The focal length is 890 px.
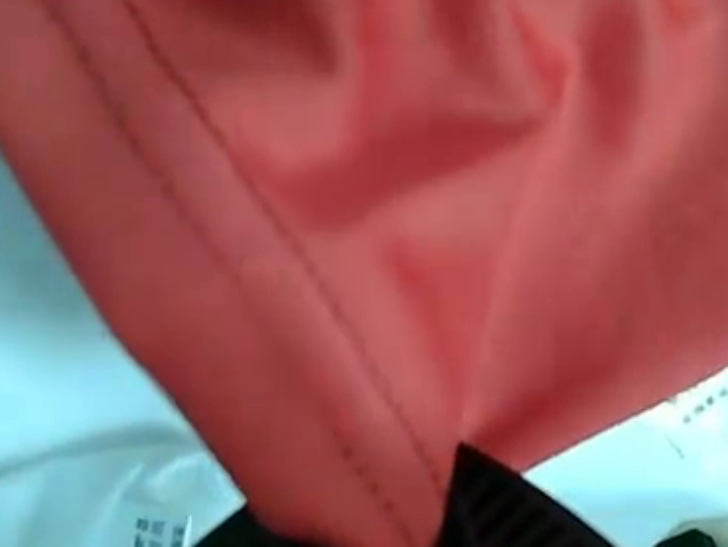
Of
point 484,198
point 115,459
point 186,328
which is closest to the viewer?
point 186,328

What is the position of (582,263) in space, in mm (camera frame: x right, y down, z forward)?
(38, -2, 152)

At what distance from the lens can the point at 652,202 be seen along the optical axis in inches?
5.99

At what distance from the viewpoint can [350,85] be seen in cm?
12.5

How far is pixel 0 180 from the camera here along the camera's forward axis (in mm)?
141

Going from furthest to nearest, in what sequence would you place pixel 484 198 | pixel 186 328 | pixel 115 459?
1. pixel 115 459
2. pixel 484 198
3. pixel 186 328

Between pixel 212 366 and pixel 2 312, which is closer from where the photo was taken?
pixel 212 366

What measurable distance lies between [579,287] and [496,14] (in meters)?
0.05

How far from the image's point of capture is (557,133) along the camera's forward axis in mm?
142

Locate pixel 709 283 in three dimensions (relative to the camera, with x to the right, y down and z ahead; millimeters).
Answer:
(62, 2, 156)

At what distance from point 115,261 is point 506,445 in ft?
0.24

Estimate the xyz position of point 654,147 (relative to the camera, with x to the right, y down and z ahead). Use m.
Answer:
(0.049, -0.021, 0.148)

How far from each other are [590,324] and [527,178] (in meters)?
0.03

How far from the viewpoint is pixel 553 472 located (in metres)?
0.19

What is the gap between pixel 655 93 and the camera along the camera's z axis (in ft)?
0.47

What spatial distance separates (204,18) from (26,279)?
2.32 inches

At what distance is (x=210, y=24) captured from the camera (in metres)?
0.12

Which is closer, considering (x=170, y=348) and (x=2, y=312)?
(x=170, y=348)

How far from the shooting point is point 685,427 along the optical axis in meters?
0.19

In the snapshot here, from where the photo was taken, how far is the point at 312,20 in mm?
120

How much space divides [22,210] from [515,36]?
79mm

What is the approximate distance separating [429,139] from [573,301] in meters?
0.04

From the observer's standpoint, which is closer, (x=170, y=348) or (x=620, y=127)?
(x=170, y=348)
